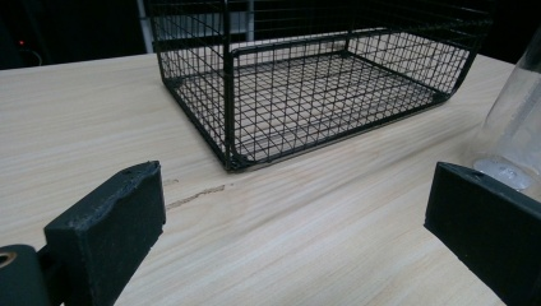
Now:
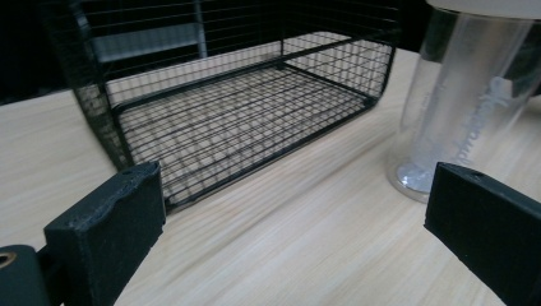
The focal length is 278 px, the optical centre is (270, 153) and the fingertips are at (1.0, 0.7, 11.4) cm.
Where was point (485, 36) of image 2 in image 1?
out of view
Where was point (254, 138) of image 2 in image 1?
[324, 114]
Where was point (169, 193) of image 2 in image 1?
[246, 151]
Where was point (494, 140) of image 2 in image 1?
out of view
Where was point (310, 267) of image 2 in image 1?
[388, 238]
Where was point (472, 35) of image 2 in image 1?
out of view
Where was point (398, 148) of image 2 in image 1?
[480, 142]
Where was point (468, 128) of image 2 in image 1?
out of view
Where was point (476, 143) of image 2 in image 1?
out of view
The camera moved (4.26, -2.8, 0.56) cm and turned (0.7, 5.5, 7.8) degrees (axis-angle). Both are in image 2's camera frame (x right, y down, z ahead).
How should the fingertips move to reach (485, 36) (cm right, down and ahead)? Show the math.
Match in image 1: out of view, so can't triangulate
Depth ≈ 15.6 cm
Right of the camera ≈ 12.2 cm
Down from the camera ≈ -6.7 cm
Offset = (right, down, depth) - fingertips = (12.2, -6.7, 15.6) - (1.0, 0.7, 11.4) = (11.2, -7.4, 4.2) cm
Between the fingers? no
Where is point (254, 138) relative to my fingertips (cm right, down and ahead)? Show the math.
Match in image 1: (324, 114)
Lens distortion: small
With the camera's turn undone = (324, 114) rotated by (-0.7, -5.5, -7.8) degrees = (291, 113)
Disparity in x = 291 - 254 = 37 px
Pixels from centre = 291 - 270 = 21 px
Depth = (focal length × move right - pixels from centre × move ahead) / disparity = (278 × 4.26 - 21 × 0.56) / 37 = (1184.28 - 11.76) / 37 = 1172.52 / 37 = 31.7 cm
Right of the camera = (x - centre x) × depth / focal length = (254 - 270) × 31.7 / 278 = -1.8 cm
Down from the camera = (y - centre y) × depth / focal length = (138 - 153) × 31.7 / 278 = -1.7 cm
Offset = (right, down, depth) - fingertips = (-1.8, -1.7, 31.7) - (1.0, 0.7, 11.4) = (-2.8, -2.4, 20.3) cm
Between the fingers? no
